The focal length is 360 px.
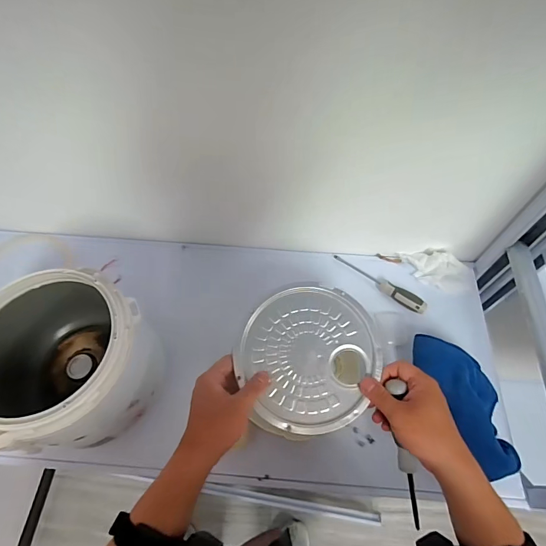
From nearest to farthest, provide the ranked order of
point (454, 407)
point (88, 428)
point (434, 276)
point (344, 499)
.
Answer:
point (88, 428), point (454, 407), point (434, 276), point (344, 499)

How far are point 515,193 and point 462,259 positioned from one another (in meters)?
0.156

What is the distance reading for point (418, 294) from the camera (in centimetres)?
65.2

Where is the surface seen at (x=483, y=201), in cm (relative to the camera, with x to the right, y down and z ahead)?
(34.9, -11.8, 60.0)

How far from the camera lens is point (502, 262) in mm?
654

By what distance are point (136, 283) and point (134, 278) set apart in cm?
1.3

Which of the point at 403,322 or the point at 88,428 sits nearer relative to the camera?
the point at 88,428

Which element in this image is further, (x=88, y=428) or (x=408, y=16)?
(x=408, y=16)

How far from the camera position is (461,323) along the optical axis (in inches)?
24.84

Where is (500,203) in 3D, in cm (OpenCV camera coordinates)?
(36.8, -11.2, 58.4)

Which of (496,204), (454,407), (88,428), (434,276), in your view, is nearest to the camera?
(88,428)

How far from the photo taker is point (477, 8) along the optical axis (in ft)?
1.573

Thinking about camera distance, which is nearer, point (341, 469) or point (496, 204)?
point (341, 469)

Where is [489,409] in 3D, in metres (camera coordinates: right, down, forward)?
(0.330, 0.208, 0.550)

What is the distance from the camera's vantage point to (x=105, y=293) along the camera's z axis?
45.1 centimetres

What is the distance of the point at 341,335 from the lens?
1.553 ft

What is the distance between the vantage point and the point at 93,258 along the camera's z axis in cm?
68.9

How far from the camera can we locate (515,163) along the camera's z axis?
1.768 ft

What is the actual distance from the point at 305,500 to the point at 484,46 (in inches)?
54.83

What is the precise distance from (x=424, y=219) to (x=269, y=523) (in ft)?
3.879

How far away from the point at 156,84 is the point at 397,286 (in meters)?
0.540

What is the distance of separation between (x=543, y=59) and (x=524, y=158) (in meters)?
0.127

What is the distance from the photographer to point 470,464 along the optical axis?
37.2cm
